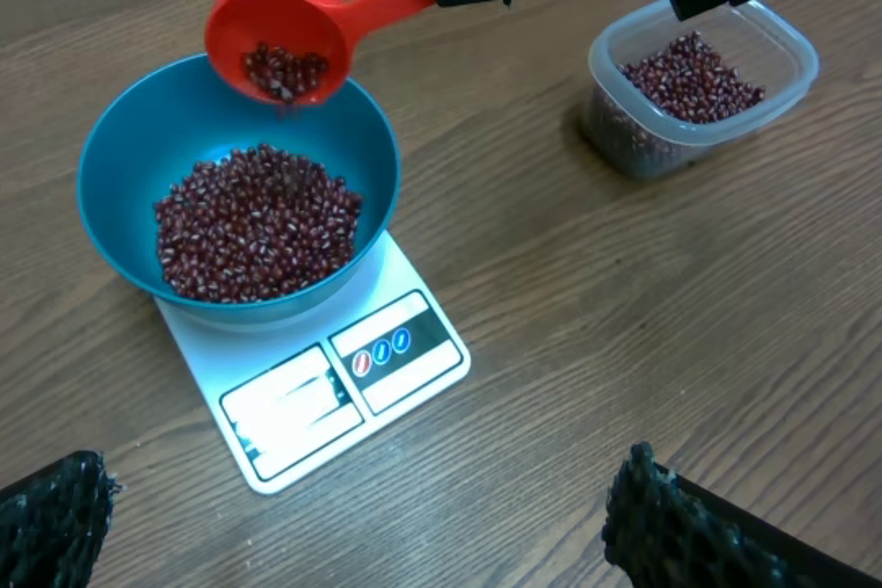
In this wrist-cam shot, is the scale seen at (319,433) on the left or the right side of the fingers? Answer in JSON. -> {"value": "left"}
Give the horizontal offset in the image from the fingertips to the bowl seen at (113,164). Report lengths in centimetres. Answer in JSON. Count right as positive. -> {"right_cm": -14.2}
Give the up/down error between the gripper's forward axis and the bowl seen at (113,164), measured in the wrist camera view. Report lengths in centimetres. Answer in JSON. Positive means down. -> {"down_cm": -0.8}
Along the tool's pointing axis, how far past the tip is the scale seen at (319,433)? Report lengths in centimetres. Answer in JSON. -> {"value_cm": 16.8}
